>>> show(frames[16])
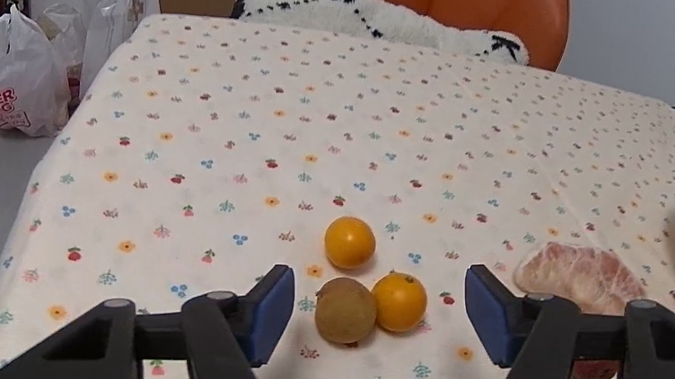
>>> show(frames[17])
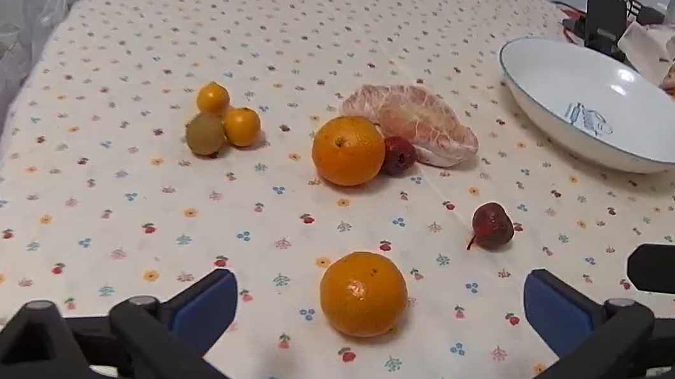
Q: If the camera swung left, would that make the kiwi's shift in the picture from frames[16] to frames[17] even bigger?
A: no
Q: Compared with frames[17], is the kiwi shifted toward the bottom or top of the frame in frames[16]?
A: bottom
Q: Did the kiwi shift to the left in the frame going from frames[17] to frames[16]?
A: no
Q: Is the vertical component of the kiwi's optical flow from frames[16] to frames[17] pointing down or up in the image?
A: up
